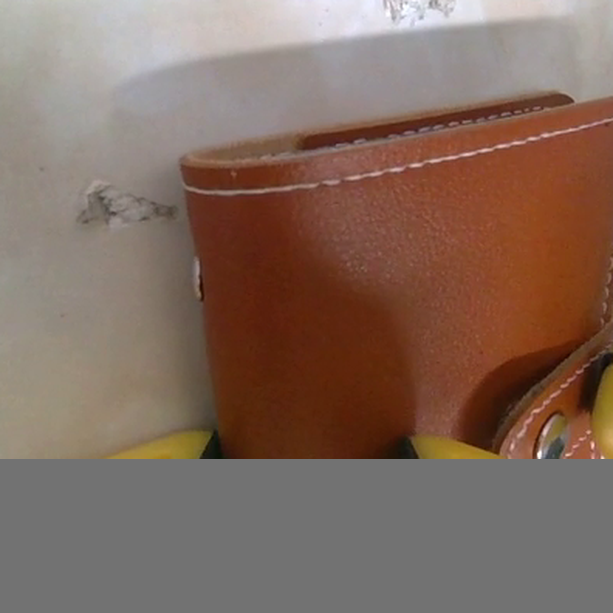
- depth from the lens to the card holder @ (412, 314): 85 mm
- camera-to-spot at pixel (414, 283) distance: 83 mm
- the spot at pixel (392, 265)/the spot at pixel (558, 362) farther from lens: the spot at pixel (558, 362)
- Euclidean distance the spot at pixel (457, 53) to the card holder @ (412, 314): 45 mm
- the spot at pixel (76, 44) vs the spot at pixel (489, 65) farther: the spot at pixel (489, 65)
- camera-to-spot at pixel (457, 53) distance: 100 mm
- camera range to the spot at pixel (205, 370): 89 mm
